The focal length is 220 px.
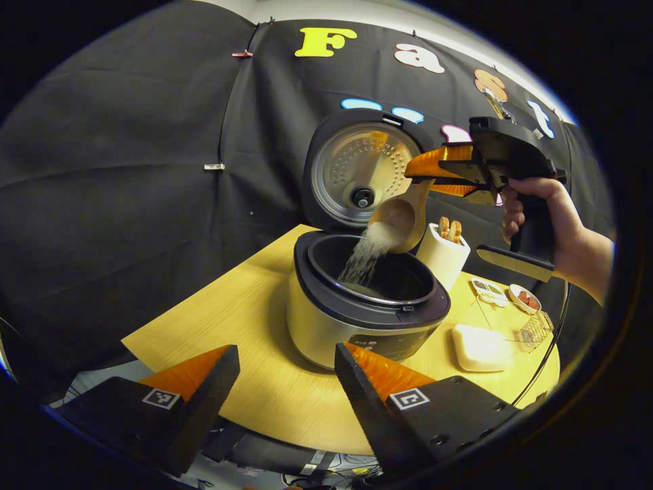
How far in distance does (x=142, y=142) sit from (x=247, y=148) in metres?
0.46

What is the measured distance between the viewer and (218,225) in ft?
2.90

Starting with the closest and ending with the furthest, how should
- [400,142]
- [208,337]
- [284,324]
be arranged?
[208,337] < [400,142] < [284,324]

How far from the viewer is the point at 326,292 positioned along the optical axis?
9.54 inches

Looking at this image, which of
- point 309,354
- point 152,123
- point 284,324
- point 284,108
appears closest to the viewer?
point 309,354

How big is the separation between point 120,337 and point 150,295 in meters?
0.25

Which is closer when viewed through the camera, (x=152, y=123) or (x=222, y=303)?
(x=222, y=303)

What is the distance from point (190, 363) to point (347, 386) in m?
0.10

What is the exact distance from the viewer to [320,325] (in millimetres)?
224

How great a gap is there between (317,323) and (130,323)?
79.7 cm

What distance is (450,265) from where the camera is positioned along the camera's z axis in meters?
0.53

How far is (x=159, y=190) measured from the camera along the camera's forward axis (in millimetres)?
551

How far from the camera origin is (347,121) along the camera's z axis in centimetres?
27.3

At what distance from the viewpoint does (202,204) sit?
0.78 metres

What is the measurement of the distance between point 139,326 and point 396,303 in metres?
0.90

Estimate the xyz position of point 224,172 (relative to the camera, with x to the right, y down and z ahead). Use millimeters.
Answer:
(-428, -362, 814)

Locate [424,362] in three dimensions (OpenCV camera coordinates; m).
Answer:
(0.193, 0.238, 0.316)

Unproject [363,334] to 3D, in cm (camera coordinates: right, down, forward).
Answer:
(4.2, 10.4, 20.6)

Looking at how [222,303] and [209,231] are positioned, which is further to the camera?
[209,231]

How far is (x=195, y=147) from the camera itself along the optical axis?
2.086 feet

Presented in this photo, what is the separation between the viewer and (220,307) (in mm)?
352

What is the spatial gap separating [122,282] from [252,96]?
1014 millimetres

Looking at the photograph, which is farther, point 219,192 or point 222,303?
point 219,192
